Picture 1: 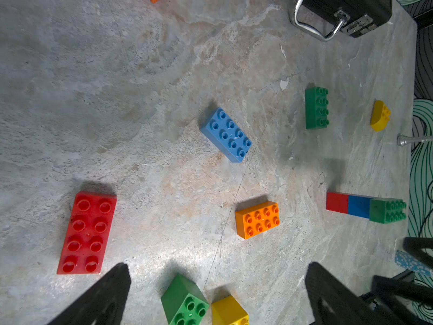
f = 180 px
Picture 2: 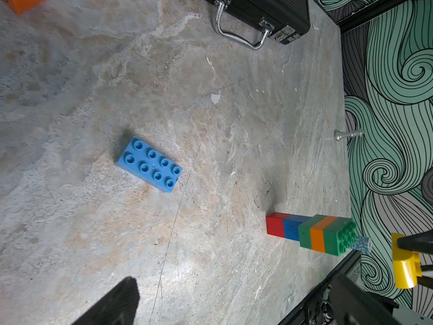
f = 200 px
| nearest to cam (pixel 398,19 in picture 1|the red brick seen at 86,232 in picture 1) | The red brick seen at 86,232 in picture 1. |
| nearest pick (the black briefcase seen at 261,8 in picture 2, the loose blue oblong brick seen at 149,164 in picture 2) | The loose blue oblong brick. |
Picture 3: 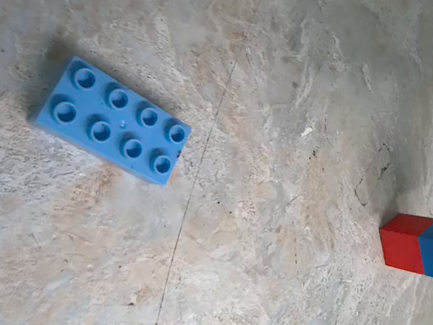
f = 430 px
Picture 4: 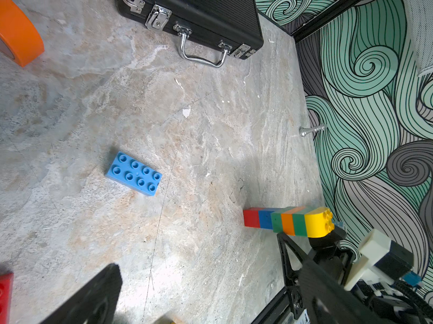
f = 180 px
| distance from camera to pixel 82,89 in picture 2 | 210 millimetres. |
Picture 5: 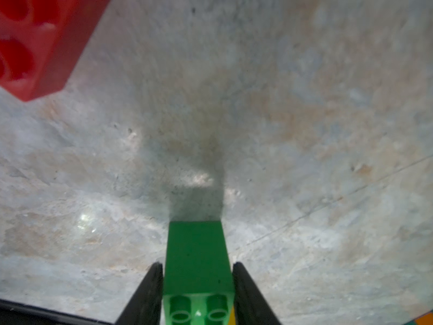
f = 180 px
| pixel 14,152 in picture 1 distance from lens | 151 millimetres. |
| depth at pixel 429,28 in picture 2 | 526 millimetres. |
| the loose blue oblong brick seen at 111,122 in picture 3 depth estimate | 216 millimetres. |
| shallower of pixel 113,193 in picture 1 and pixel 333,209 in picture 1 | Pixel 113,193 in picture 1. |
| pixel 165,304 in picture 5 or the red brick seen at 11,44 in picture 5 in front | The red brick seen at 11,44 in picture 5. |
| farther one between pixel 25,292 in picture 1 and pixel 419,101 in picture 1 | Pixel 419,101 in picture 1. |
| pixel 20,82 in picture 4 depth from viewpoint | 188 millimetres. |
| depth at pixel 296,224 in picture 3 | 302 millimetres. |
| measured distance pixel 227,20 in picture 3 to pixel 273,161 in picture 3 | 91 millimetres. |
